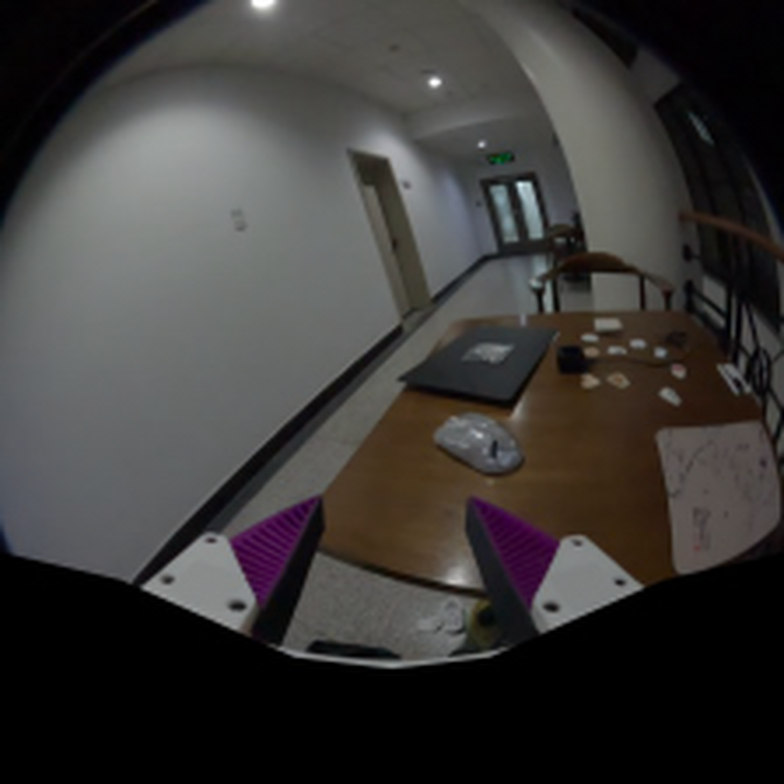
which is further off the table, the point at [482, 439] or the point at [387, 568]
the point at [482, 439]

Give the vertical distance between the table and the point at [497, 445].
~0.8 inches

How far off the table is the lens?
~10.5 inches

